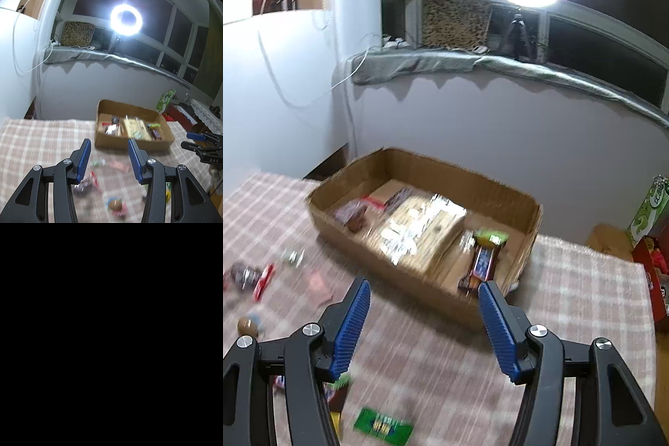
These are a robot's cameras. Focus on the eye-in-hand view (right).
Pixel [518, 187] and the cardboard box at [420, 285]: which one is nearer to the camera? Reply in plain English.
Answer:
The cardboard box at [420, 285], it seems.
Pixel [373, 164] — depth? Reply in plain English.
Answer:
Depth: 35.3 cm.
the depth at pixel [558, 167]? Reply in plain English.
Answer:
Its depth is about 65.5 cm.
